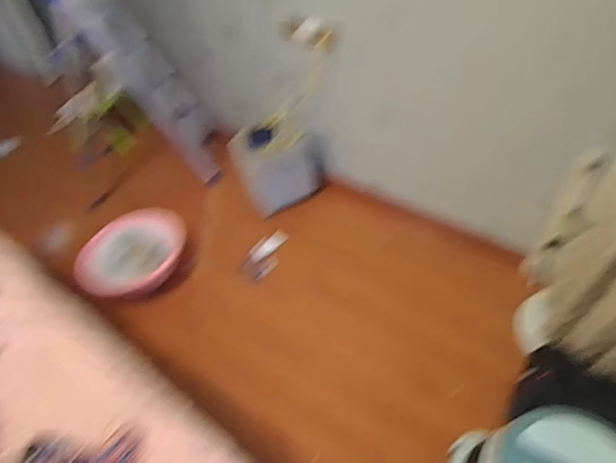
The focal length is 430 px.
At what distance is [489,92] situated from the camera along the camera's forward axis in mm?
1573

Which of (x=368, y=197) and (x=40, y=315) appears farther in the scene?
(x=368, y=197)

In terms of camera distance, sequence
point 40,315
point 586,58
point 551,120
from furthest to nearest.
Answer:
1. point 551,120
2. point 586,58
3. point 40,315

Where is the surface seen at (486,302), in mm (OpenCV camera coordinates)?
(735, 292, 1760)

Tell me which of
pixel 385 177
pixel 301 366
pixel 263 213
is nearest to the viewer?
pixel 301 366

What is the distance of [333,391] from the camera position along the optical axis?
1651 millimetres

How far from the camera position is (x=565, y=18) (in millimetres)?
1342

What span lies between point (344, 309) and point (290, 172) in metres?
0.73

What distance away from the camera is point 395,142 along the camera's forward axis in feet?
6.09

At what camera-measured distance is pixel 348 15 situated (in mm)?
1612

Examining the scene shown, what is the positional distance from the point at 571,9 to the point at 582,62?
162mm

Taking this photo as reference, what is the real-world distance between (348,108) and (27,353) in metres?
1.46

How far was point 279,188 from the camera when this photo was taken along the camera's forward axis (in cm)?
211.9

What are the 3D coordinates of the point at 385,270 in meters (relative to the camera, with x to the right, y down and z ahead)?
(0.322, 0.161, 1.785)

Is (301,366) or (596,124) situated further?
(301,366)

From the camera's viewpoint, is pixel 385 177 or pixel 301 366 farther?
pixel 385 177

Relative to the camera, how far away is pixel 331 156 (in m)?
2.00

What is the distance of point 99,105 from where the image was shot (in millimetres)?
2501

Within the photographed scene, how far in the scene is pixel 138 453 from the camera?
0.88 meters

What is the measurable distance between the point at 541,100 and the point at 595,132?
0.673 feet

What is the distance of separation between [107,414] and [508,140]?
5.068 ft

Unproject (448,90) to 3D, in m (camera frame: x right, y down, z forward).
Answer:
(0.543, -0.543, 1.646)

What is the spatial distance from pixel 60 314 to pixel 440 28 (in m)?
1.55
